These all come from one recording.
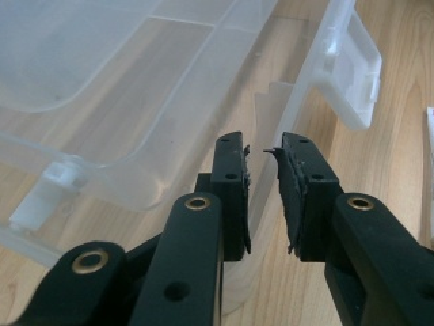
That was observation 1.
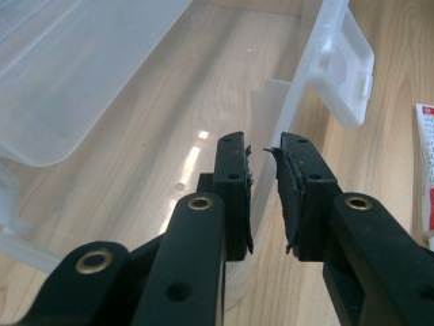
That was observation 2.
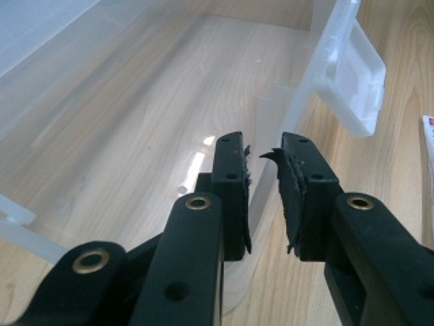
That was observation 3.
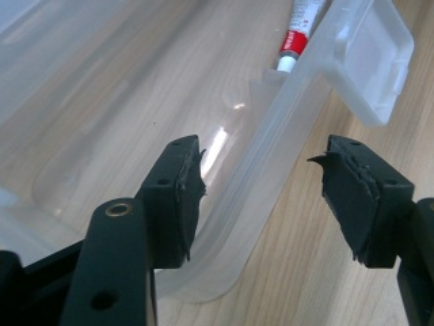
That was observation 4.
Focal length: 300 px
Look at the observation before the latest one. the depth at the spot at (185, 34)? 34.3 centimeters
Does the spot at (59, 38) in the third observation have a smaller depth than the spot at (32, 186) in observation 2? no
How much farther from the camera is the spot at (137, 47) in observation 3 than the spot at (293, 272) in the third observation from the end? 15.9 centimeters
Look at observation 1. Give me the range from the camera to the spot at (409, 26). 29.0 centimeters
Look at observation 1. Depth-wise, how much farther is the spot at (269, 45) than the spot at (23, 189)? 6.2 centimeters
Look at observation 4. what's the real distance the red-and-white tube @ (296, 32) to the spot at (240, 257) 18.7 centimeters
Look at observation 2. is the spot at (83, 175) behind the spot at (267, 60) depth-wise no
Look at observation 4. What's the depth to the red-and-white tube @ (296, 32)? 24.4 centimeters
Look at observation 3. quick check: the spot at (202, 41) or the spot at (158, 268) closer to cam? the spot at (158, 268)
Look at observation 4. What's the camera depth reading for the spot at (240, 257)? 18.0 centimeters
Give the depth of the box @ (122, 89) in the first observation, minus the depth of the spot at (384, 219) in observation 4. 22.0 centimeters
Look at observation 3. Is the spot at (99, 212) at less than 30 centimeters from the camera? yes
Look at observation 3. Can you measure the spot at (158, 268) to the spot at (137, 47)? 32.5 centimeters
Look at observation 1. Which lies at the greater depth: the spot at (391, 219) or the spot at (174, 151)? the spot at (174, 151)
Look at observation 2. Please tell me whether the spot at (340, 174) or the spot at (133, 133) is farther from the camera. the spot at (133, 133)
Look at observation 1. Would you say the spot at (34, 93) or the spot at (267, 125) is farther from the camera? the spot at (34, 93)
